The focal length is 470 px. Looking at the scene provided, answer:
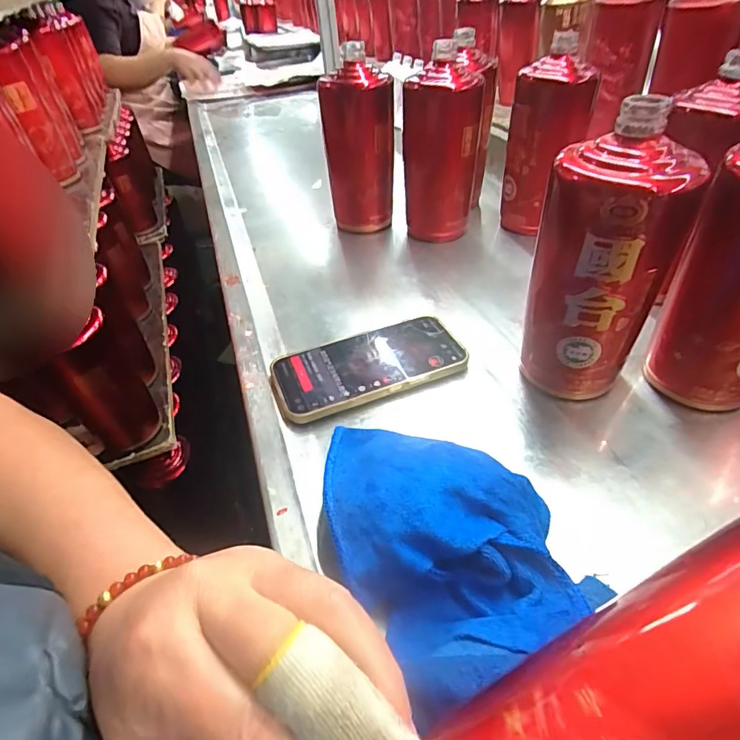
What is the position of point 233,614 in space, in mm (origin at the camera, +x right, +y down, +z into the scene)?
(-42, 75, 144)

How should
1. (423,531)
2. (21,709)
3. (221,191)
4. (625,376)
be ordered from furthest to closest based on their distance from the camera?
(221,191) > (625,376) > (423,531) > (21,709)

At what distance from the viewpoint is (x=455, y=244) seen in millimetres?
553

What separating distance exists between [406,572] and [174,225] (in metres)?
1.283

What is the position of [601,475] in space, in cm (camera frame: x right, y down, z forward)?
(15.4, 7.1, 31.2)

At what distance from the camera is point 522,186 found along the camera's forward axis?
0.517 meters

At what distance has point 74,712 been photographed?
6.31 inches

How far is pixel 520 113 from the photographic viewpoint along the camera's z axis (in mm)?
476

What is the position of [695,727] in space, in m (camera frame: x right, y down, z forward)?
(0.082, 0.090, 0.117)

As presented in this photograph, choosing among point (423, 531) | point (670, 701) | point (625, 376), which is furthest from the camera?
point (625, 376)

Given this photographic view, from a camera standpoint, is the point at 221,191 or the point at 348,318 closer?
the point at 348,318

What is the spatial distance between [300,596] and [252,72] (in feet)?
5.586

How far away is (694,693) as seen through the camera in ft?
0.400

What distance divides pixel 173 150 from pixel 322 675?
158.0 cm

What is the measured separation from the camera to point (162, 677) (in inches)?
5.33

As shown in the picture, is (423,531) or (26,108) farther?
(26,108)

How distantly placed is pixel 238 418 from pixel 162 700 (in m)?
1.020

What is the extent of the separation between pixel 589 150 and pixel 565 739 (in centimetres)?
28.1

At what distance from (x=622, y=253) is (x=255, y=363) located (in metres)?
0.293

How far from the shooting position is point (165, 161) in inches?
57.26

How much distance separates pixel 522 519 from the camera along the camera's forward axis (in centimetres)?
25.4

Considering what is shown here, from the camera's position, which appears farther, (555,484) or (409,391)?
(409,391)

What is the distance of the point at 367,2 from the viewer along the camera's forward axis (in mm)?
1171
